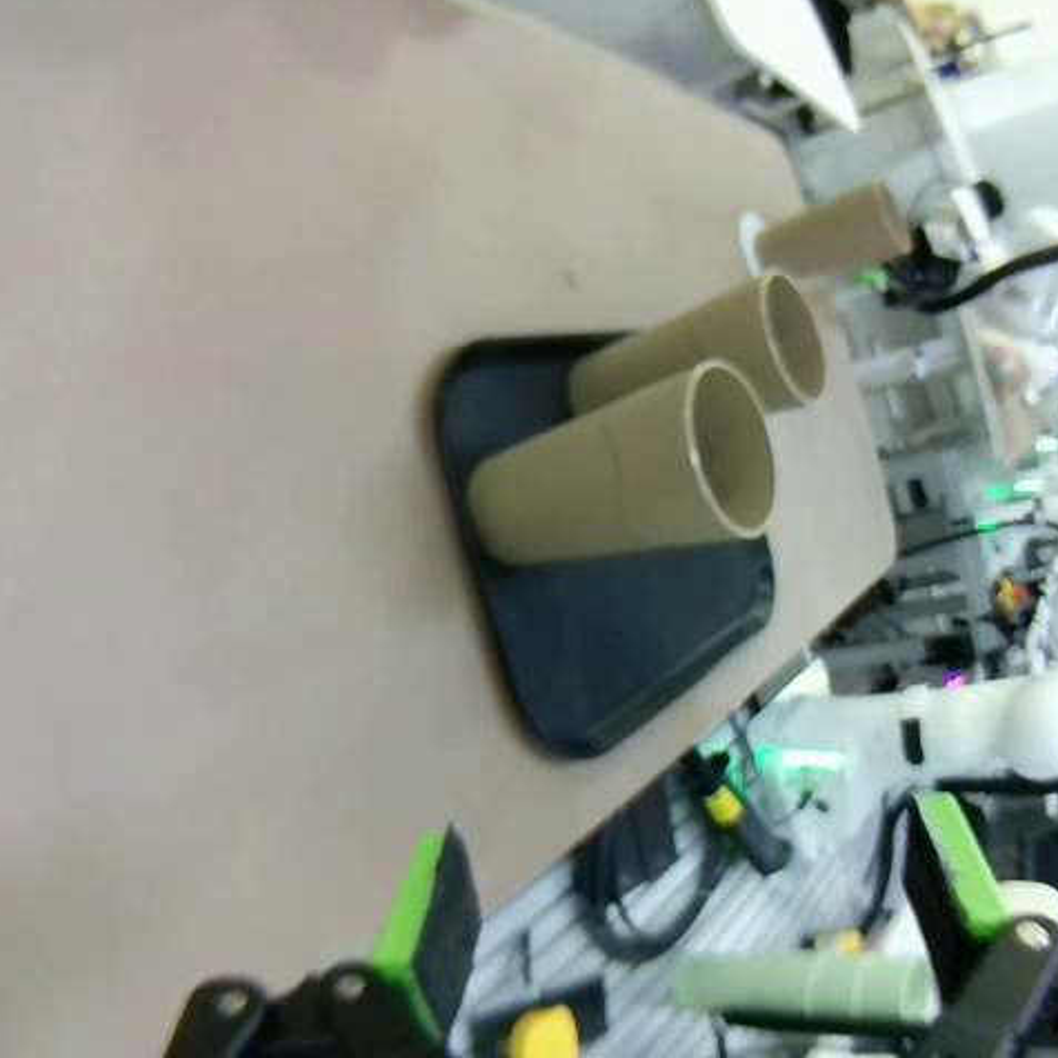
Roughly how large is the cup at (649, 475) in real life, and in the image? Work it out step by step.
Actual span ≈ 16.6 cm
Endpoints: (477, 533), (768, 436)
Span in pixels = √((768 - 477)² + (533 - 436)²) = 307 px
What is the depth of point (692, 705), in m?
0.59
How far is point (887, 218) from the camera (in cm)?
73.6
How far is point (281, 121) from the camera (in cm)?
37.9
